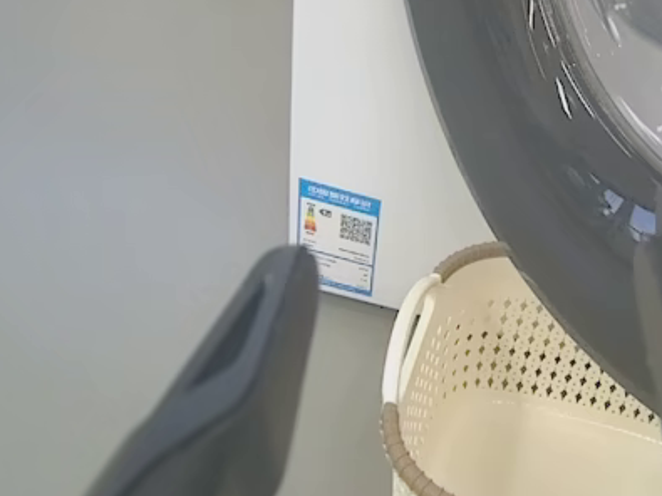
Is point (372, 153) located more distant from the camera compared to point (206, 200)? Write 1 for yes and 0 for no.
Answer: 0
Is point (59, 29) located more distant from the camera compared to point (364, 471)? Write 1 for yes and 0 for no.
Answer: 1
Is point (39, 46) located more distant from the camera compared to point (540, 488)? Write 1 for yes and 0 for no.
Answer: 1
